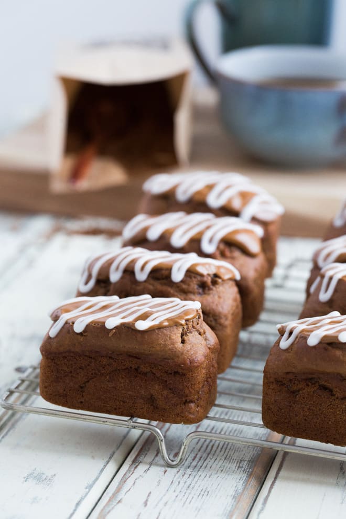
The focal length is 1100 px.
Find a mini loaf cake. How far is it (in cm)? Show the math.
Location: (131, 357)
Edges: (41, 348), (216, 367)
Span in the image = sqrt((216 - 41)**2 + (367 - 348)**2) = 176 px
Real span ~ 8.4 cm
Depth = focal length * real span / span in the image = 1100 * 8.4 / 176 = 52.5 cm
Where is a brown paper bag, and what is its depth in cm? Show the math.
Location: (119, 112)
Edges: (51, 185), (183, 42)
Span in the image = sqrt((183 - 51)**2 + (185 - 42)**2) = 195 px
Real span ~ 14.8 cm
Depth = focal length * real span / span in the image = 1100 * 14.8 / 195 = 83.5 cm
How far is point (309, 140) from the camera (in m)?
0.793
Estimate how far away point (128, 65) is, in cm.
81.0
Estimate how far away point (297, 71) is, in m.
0.847
